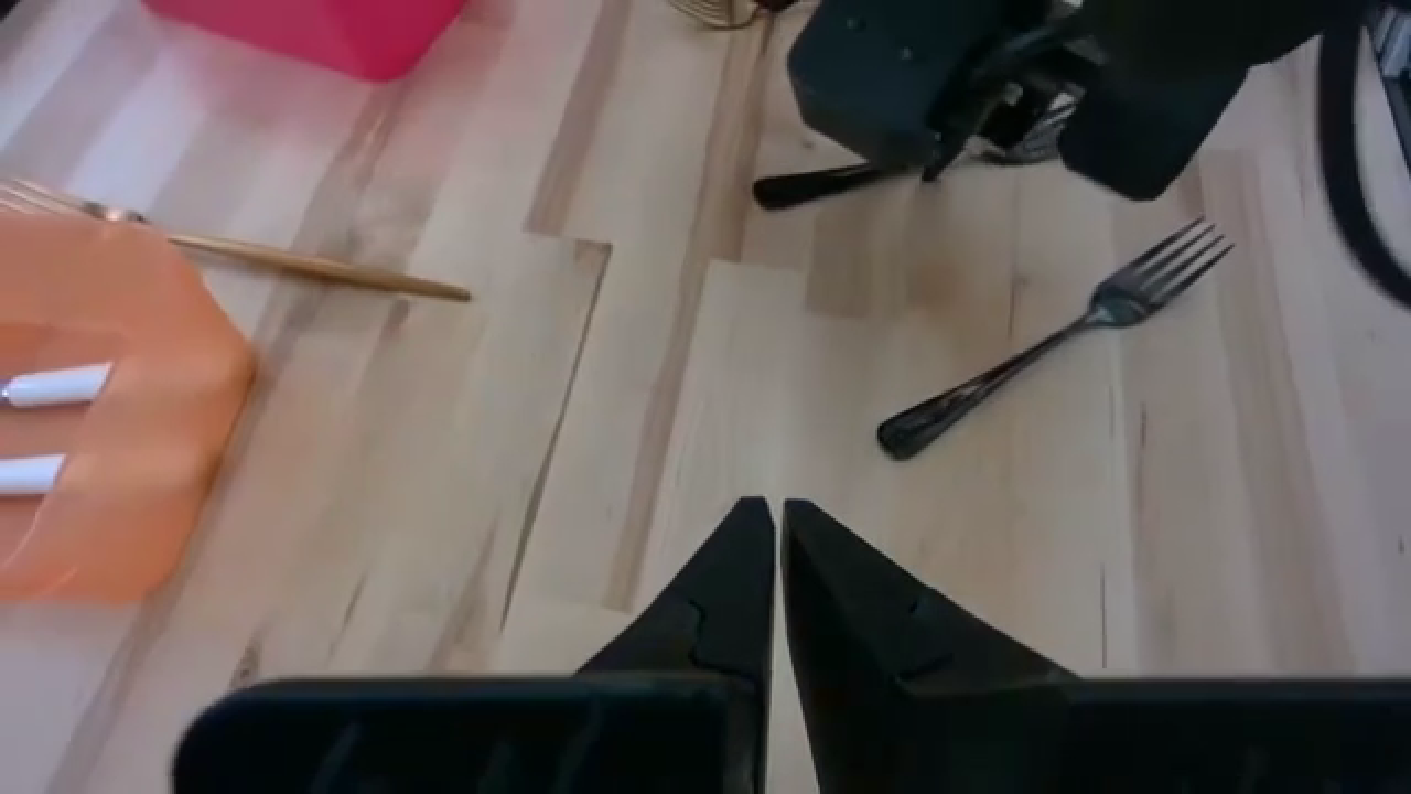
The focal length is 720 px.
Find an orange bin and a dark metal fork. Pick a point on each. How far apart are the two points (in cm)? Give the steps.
Orange bin: pixel (104, 298), depth ≈ 28.7 cm
Dark metal fork: pixel (1138, 290), depth ≈ 30.5 cm
Offset in the image plane ≈ 43.0 cm
Depth offset = 30.5 - 28.7 = 1.8 cm
Distance = √(offset in the image plane² + depth offset²) = √(43.0² + 1.8²) = 43.0 cm
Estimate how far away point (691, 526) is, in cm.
26.8
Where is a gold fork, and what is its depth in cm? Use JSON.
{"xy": [408, 285], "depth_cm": 31.0}
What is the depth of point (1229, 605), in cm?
25.4
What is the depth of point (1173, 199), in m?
0.329
